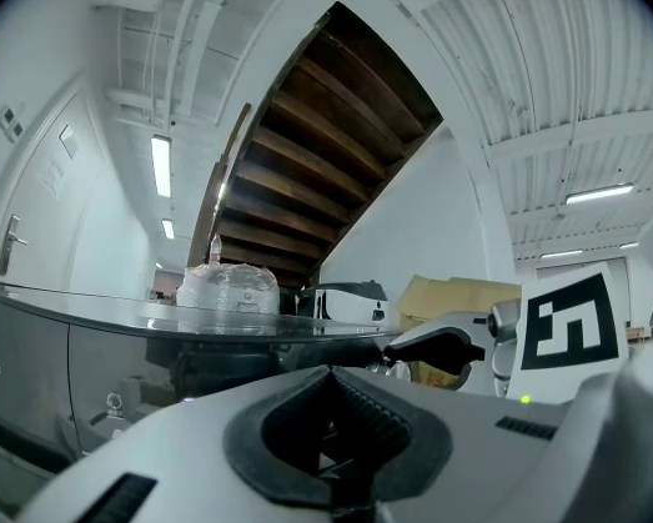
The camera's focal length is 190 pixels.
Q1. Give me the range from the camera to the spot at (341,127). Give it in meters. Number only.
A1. 1.32

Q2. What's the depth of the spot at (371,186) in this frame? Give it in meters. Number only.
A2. 1.78

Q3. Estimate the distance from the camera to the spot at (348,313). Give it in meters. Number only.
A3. 1.18

